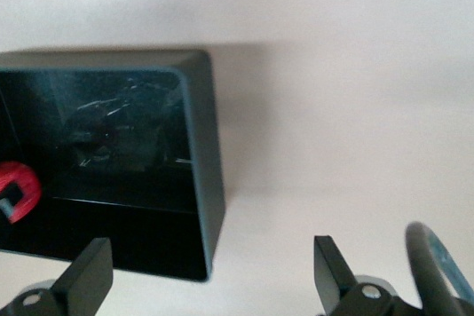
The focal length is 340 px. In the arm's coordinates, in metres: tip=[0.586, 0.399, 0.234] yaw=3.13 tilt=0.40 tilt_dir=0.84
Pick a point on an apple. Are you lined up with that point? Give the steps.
Apple: at (2, 186)
Where the gripper would land: (280, 88)
Offset right in the image ≈ -0.319 m
Offset up in the image ≈ -0.119 m
Image right, in the arm's axes = (cos(yaw), sin(yaw)) = (cos(3.13), sin(3.13)) = (-1.000, 0.012)
Image up, in the arm's axes = (-sin(yaw), cos(yaw)) = (-0.012, -1.000)
Move = offset right · image right + offset up · image up = -0.319 · (-1.000, 0.012) + (-0.119) · (-0.012, -1.000) = (0.320, 0.115) m
New position = tip + move = (0.586, 0.399) + (0.320, 0.115) = (0.906, 0.514) m
Length of the move = √(0.320² + 0.115²) = 0.340 m
Lined up (within 0.02 m)? 0.340 ≥ 0.02, so no
